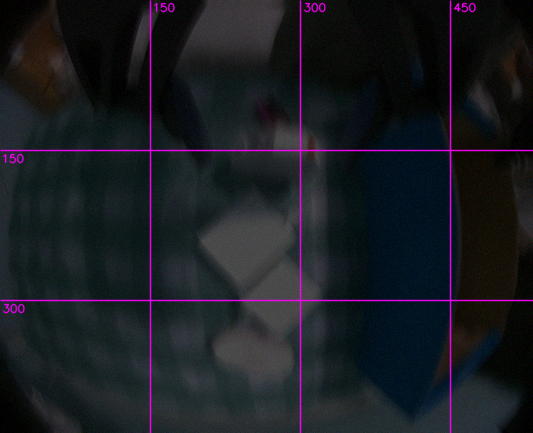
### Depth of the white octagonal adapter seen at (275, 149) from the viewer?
4.7 inches

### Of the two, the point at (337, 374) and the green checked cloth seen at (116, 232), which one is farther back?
The point at (337, 374)

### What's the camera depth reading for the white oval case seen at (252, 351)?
5.6 inches

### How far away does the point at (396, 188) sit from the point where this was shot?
5.9 inches

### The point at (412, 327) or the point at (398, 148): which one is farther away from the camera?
The point at (398, 148)

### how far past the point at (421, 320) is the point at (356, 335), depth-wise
3.0 inches

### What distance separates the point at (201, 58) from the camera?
19.7 inches

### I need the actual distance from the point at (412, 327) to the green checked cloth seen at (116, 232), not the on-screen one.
10.6 inches

